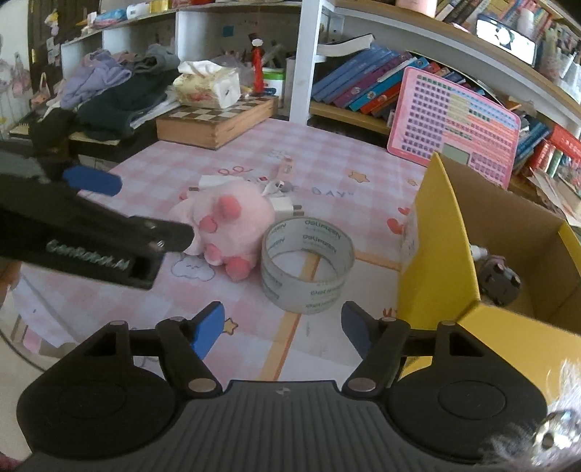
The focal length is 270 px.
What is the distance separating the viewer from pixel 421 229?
0.244 meters

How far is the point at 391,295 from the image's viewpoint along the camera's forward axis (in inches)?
10.05

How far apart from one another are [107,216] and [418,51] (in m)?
0.831

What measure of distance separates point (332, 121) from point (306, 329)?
547mm

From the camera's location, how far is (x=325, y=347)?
0.210m

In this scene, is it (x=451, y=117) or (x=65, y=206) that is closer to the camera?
(x=65, y=206)

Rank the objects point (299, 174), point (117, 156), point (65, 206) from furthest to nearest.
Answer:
1. point (117, 156)
2. point (299, 174)
3. point (65, 206)

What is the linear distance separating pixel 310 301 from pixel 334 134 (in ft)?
1.512

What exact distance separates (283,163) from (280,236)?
171mm

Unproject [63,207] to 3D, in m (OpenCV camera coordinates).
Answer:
(-0.085, -0.013, 0.080)

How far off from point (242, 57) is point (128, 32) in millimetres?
544

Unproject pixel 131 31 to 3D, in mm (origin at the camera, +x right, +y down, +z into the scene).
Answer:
(-602, -848, 715)

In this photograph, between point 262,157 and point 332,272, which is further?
point 262,157

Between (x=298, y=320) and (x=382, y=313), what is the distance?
8.2 cm

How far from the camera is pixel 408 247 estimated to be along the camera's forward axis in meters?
0.275

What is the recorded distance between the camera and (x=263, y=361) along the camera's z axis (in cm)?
19.6

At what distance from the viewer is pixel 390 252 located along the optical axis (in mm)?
300

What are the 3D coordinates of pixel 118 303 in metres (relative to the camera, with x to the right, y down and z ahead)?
(-0.150, 0.057, 0.215)

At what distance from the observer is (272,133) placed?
0.526m

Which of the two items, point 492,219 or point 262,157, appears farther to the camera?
point 262,157

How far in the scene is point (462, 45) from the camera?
1.335ft

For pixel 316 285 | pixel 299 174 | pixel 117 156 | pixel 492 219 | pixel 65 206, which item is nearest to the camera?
pixel 65 206

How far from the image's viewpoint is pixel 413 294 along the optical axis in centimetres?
21.0
